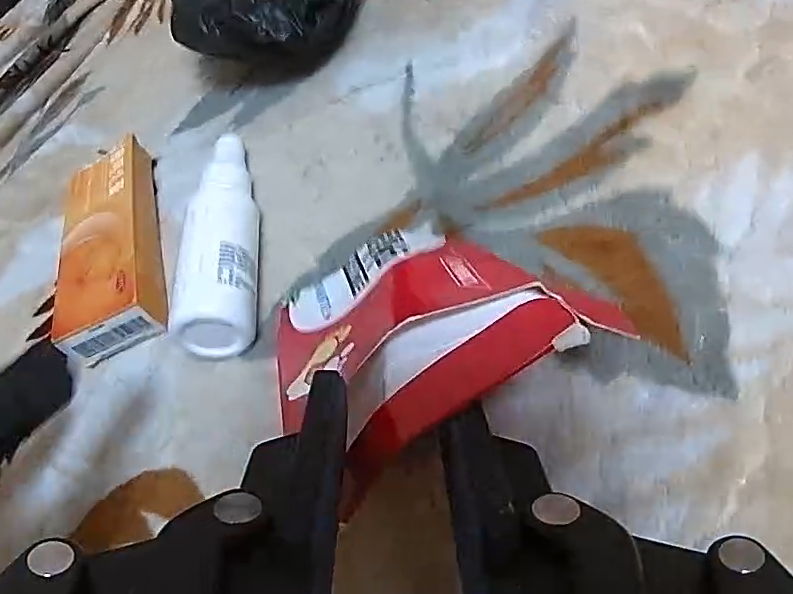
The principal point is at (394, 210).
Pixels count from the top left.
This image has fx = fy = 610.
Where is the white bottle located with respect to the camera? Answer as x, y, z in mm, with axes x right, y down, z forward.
[-57, 11, 208]

